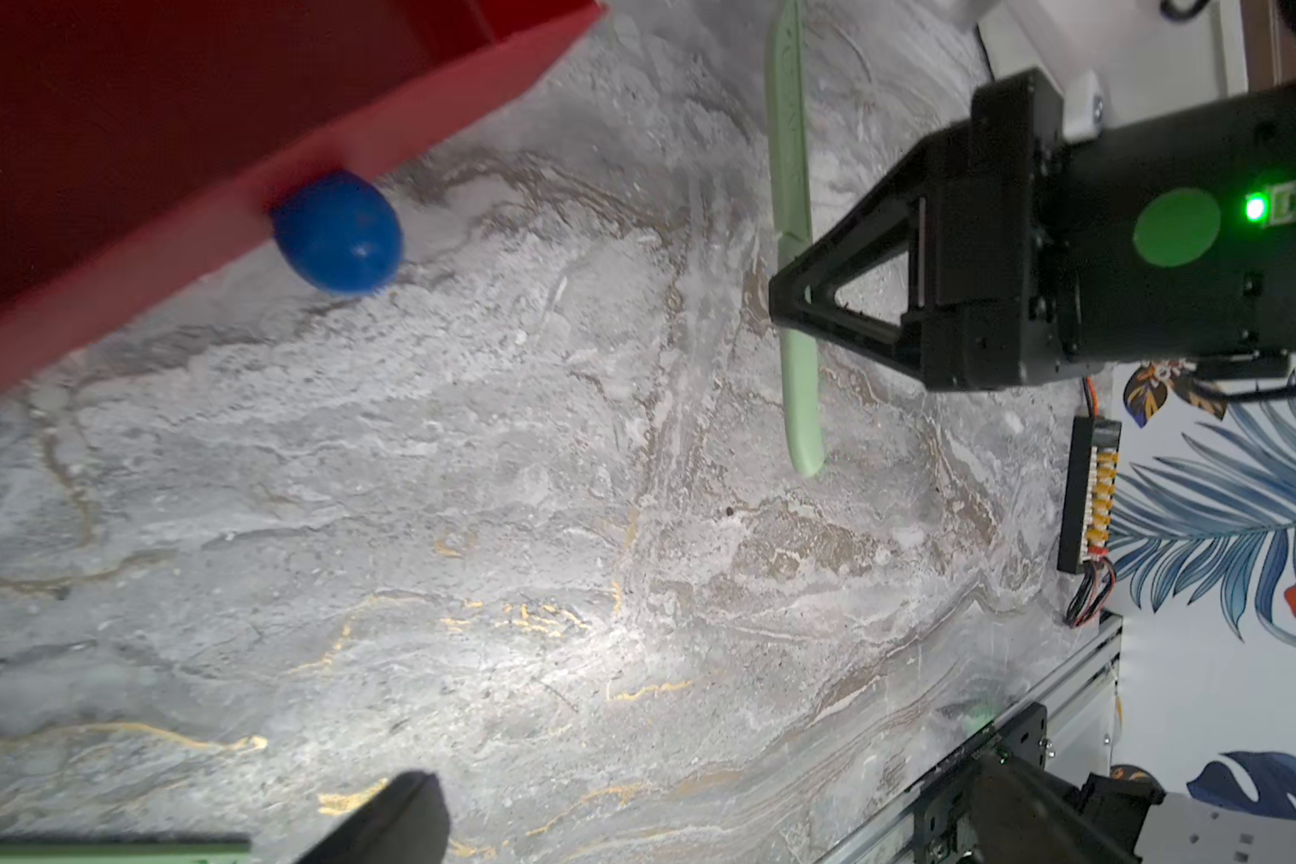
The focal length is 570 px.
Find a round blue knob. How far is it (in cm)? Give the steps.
Pixel: (336, 227)
Edge pixels: (292, 267), (391, 207)
Apparent size = sqrt((391 - 292)**2 + (267 - 207)**2) = 116 px
Actual size ~ 2.9 cm
Depth = focal length * actual size / apparent size = 570 * 2.9 / 116 = 14.2 cm
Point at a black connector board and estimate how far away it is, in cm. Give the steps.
Pixel: (1095, 434)
Edge pixels: (1079, 572), (1097, 418)
Apparent size = sqrt((1097 - 1079)**2 + (572 - 418)**2) = 155 px
Actual size ~ 13.6 cm
Depth = focal length * actual size / apparent size = 570 * 13.6 / 155 = 50.0 cm
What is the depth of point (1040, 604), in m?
0.54
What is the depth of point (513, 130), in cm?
21.5
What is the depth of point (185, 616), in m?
0.17
